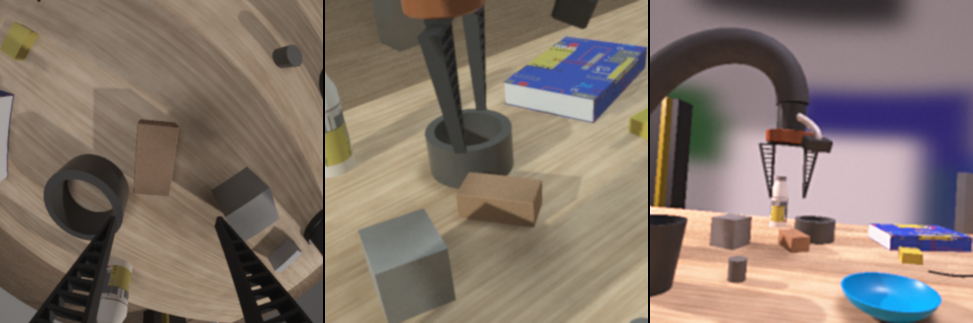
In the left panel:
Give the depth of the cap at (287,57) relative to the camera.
Approximately 13.9 centimeters
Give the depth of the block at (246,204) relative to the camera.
Approximately 16.9 centimeters
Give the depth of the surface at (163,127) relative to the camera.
Approximately 16.7 centimeters
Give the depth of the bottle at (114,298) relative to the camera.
Approximately 20.0 centimeters
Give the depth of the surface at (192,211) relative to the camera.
Approximately 23.8 centimeters
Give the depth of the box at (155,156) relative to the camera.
Approximately 17.7 centimeters
